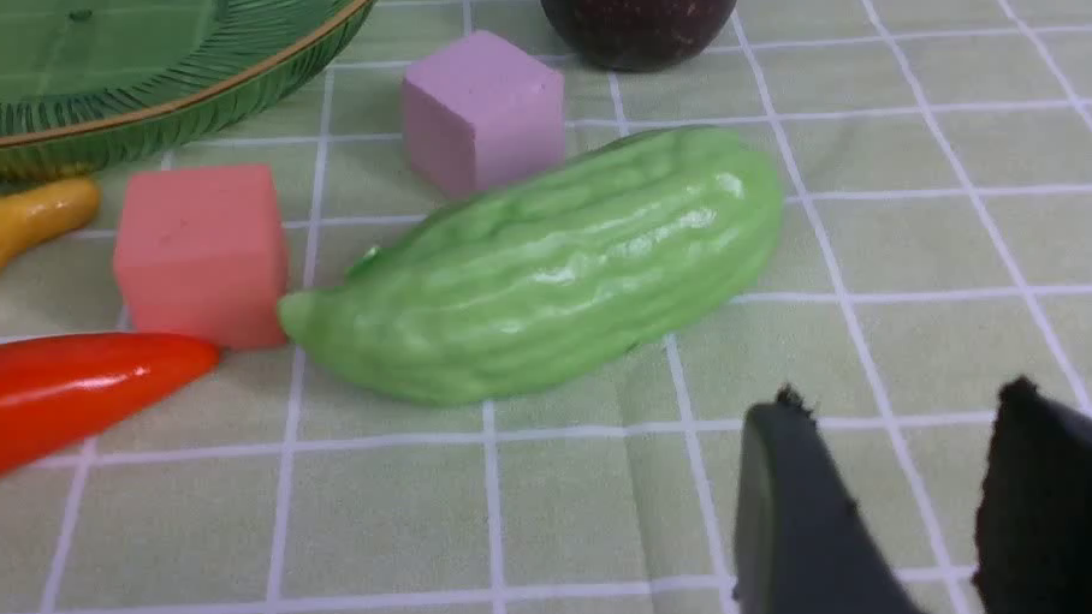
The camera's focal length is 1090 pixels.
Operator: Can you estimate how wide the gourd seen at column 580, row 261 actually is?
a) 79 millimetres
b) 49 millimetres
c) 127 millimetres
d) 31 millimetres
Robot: b
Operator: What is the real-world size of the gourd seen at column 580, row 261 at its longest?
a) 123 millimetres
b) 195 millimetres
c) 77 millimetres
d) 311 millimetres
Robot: a
